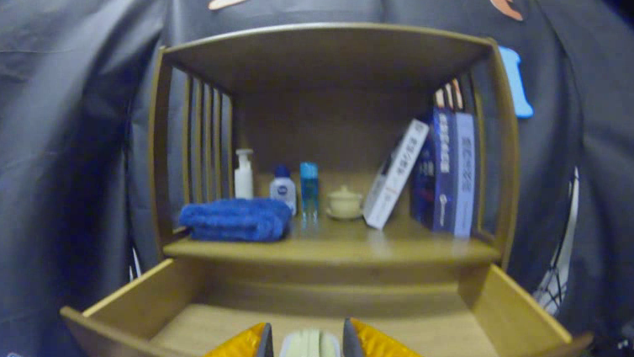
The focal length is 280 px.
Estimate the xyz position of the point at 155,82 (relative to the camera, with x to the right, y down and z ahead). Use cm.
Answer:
(-26.3, -19.8, 37.7)

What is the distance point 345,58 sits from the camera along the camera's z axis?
0.49m

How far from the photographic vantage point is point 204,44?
0.39 m

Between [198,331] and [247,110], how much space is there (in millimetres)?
629

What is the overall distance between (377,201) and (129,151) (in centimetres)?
77.1

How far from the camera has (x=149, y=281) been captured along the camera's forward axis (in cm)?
31.5

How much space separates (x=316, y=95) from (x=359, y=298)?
573 millimetres

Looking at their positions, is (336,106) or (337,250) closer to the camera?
(337,250)

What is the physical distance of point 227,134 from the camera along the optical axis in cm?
69.0

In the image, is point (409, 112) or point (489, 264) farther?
point (409, 112)

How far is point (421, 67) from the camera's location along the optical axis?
50.4cm

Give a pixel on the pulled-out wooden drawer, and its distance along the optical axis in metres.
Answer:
(501, 317), 0.259 metres

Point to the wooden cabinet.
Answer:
[333, 149]

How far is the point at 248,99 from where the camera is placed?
730 mm

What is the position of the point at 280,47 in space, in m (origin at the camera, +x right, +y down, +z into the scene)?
(-0.061, -0.271, 0.437)

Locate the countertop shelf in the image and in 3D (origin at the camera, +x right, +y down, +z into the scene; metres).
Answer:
(341, 247), at (0.038, 0.119, 0.402)

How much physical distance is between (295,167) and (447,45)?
501mm

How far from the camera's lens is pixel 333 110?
0.71 metres

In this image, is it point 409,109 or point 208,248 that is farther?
point 409,109

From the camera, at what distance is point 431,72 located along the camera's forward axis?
1.721 ft
